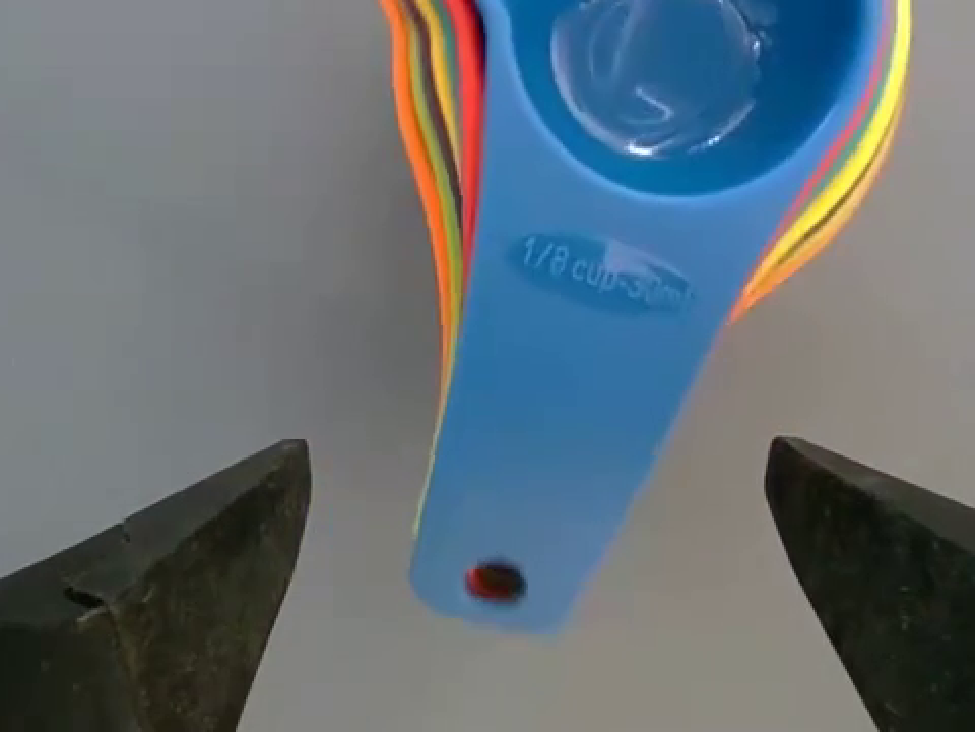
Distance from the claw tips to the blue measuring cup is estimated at 6 centimeters.
